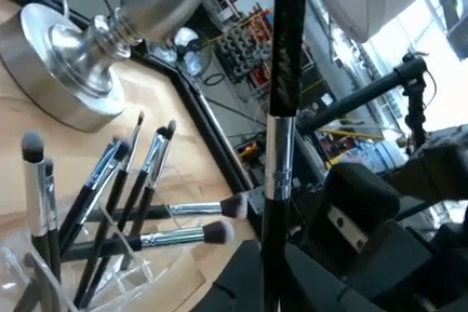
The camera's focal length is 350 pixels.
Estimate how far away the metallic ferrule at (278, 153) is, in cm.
9.0
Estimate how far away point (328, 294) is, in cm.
7.3
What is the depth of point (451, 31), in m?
3.799
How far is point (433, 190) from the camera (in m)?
0.474
